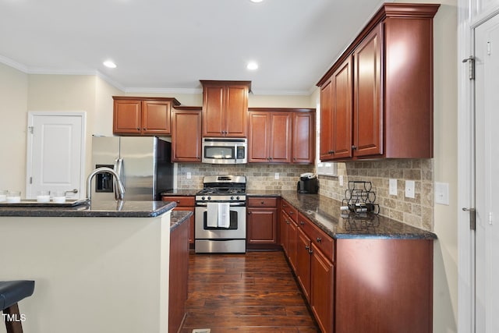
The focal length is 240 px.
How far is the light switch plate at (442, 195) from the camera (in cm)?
145.6
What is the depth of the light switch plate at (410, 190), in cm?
172.7
